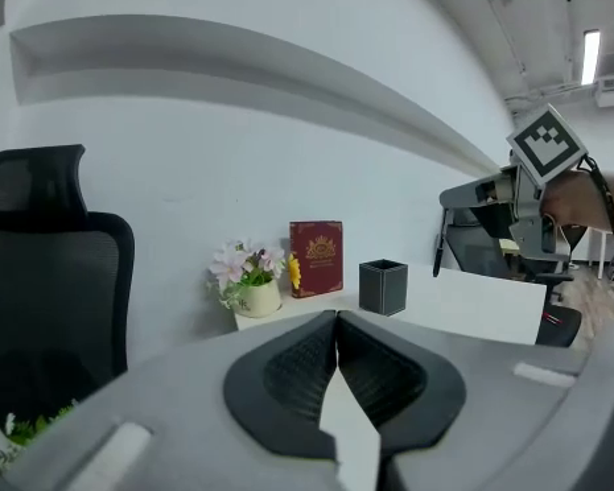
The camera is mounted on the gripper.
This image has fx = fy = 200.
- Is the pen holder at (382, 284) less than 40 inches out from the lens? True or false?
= True
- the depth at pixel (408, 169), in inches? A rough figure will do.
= 35
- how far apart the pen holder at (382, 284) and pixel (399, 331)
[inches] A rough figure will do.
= 14
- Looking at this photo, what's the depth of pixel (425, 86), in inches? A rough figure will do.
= 26
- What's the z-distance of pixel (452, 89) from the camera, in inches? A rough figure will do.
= 32
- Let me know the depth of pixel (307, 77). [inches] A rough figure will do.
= 21
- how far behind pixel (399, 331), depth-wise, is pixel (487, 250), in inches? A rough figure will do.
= 36
